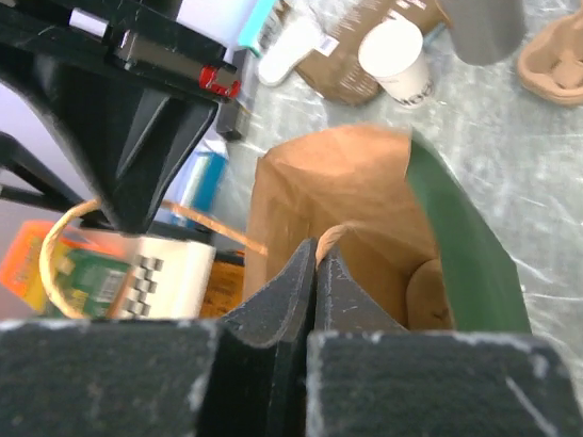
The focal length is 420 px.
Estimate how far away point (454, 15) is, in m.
0.55
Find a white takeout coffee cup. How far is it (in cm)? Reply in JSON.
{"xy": [390, 50], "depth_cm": 56.6}
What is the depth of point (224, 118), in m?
0.77
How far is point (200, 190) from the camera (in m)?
0.76
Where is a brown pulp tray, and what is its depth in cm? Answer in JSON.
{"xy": [576, 58], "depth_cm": 53.4}
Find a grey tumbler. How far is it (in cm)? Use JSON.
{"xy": [483, 10], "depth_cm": 52.3}
